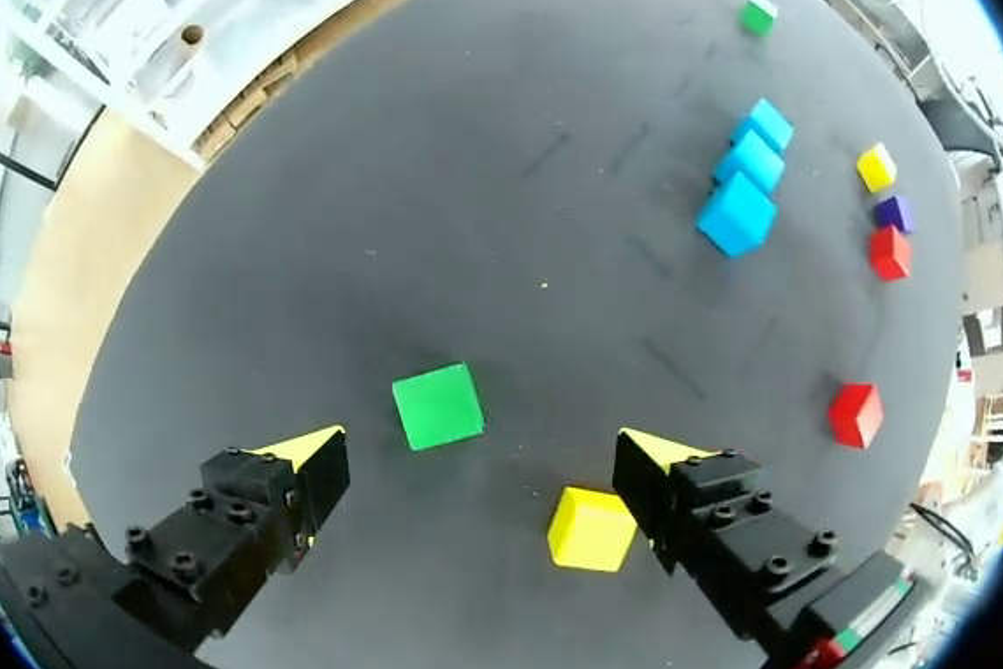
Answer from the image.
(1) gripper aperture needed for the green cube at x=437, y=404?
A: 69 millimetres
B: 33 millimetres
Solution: B
